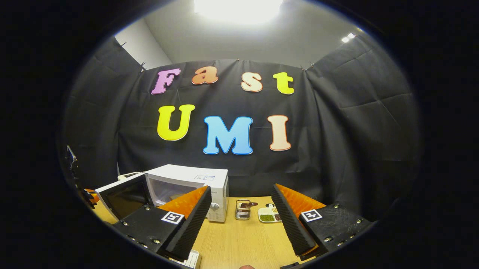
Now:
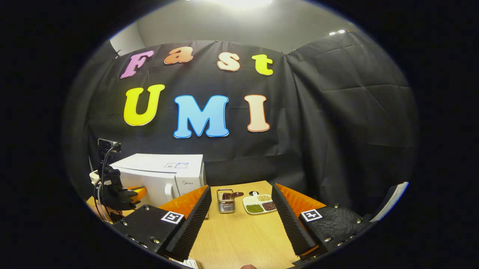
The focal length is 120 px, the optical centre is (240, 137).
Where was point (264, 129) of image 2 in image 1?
[286, 148]
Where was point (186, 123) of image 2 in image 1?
[214, 141]
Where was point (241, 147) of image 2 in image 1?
[264, 164]
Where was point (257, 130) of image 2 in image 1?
[279, 149]
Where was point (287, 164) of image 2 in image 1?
[306, 180]
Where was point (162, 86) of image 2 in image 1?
[192, 107]
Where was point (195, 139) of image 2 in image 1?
[222, 156]
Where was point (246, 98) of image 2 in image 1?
[269, 118]
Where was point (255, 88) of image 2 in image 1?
[277, 108]
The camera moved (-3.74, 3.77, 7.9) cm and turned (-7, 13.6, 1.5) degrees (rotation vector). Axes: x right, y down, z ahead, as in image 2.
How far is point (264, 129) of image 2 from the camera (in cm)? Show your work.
In image 1: (286, 148)
Lens distortion: small
Without the rotation = (286, 148) rotated by (7, -13.6, -1.5) degrees = (255, 132)
Shift in x = 255 - 264 = -9 px, too small to triangulate
Depth by eye: about 83.1 cm
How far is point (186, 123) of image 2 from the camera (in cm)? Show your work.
In image 1: (214, 141)
Lens distortion: small
Without the rotation = (214, 141) rotated by (7, -13.6, -1.5) degrees = (182, 127)
Shift in x = 182 - 186 = -4 px, too small to triangulate
Depth by eye: about 68.8 cm
